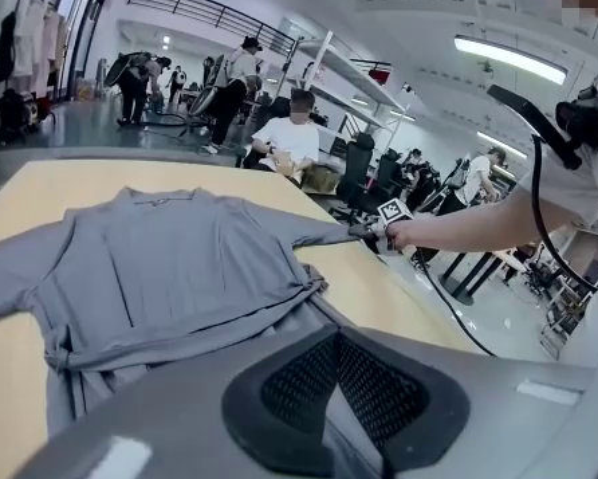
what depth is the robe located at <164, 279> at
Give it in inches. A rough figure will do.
~12 in
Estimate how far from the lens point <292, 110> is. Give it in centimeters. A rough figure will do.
~153 cm
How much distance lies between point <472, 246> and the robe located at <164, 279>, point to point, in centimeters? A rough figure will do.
~62 cm
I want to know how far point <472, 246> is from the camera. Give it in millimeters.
~366 mm
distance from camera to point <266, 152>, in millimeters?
~1591 mm
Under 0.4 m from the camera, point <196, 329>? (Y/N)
Y
